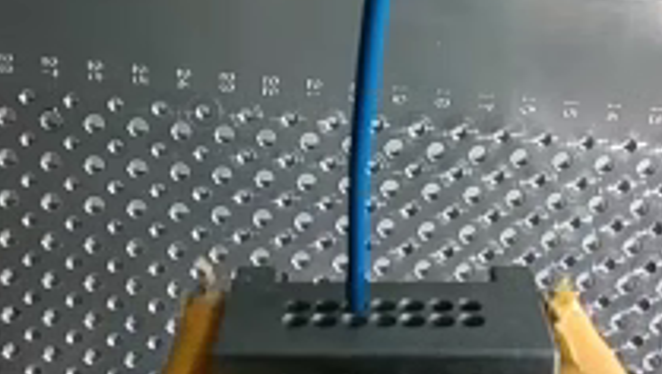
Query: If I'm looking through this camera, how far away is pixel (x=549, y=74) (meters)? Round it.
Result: Approximately 0.43 m
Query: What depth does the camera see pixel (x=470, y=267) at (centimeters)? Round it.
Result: Approximately 46 cm
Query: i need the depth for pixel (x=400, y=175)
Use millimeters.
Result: Approximately 450 mm
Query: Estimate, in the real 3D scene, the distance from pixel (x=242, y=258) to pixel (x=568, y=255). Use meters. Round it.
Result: Approximately 0.16 m
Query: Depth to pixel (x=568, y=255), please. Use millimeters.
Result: Approximately 460 mm
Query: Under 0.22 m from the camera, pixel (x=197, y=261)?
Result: No
